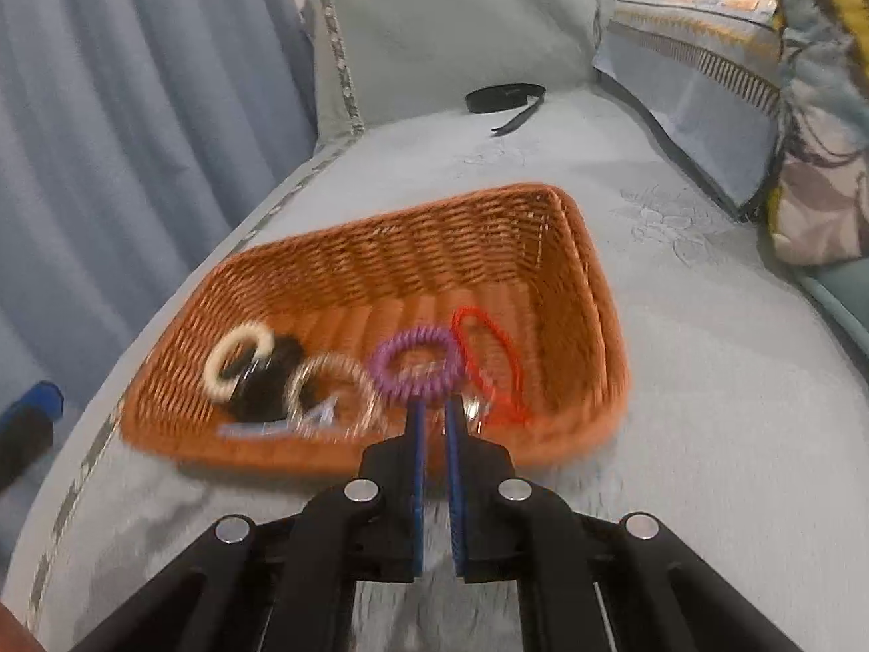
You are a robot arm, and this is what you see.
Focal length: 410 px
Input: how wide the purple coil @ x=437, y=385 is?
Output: My estimate is 4.8 centimeters.
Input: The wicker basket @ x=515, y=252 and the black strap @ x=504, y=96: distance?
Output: Approximately 69.4 centimeters.
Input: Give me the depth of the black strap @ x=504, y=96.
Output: Looks like 81.1 centimeters.
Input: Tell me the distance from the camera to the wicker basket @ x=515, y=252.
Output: Its depth is about 27.8 centimeters.
